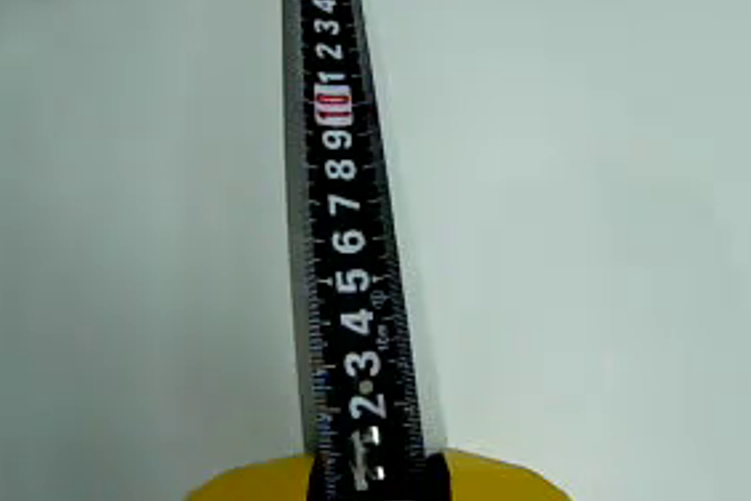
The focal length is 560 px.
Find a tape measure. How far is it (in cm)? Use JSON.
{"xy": [368, 446], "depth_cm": 10.7}
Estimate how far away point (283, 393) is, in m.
0.13
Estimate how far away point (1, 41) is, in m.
0.18
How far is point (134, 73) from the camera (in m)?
0.17
